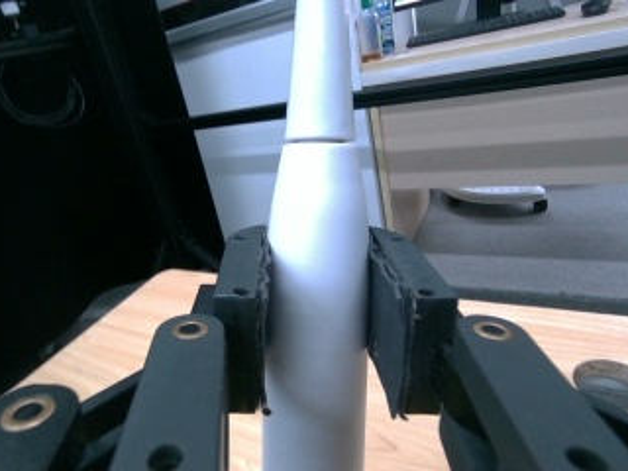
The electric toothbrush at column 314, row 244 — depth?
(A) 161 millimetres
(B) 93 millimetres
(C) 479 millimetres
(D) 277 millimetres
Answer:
(B)
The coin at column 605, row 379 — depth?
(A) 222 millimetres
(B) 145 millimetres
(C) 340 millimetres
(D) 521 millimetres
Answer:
(C)
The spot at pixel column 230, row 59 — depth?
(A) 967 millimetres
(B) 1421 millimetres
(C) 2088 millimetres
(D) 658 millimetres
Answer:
(B)
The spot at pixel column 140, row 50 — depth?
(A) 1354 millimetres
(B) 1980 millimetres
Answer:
(A)
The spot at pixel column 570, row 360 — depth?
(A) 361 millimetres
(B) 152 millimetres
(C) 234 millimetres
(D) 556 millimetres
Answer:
(A)
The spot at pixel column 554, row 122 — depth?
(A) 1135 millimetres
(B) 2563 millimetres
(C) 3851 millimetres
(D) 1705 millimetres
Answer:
(A)
